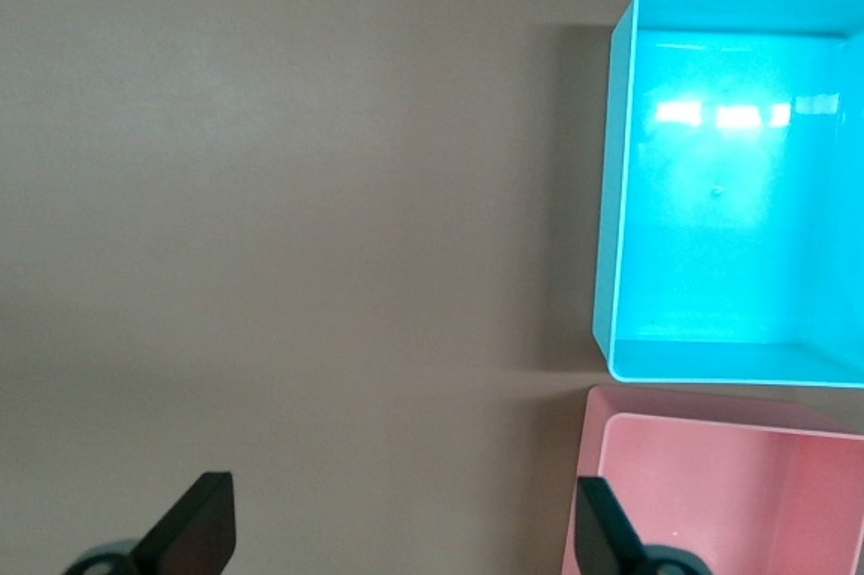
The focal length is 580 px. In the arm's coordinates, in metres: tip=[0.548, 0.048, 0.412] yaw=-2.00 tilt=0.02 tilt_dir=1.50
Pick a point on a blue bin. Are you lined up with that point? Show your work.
Blue bin: pixel (613, 215)
Going straight down, the gripper lands at: (442, 286)
Gap right in the image ≈ 0.149 m
Gap up in the image ≈ 0.068 m
Image right, in the arm's axes = (cos(yaw), sin(yaw)) = (cos(-2.00), sin(-2.00)) = (-0.416, -0.909)
Image up, in the arm's axes = (-sin(yaw), cos(yaw)) = (0.909, -0.416)
Move = gap right * image right + gap up * image up = 0.149 * (-0.416, -0.909) + 0.068 * (0.909, -0.416) = (0.000, -0.164) m
Goal = tip + move = (0.548, 0.048) + (0.000, -0.164) = (0.548, -0.116) m
Length of the move = sqrt(0.000^2 + (-0.164)^2) = 0.164 m
Lined up (within 0.02 m)? 0.164 >= 0.02, so no
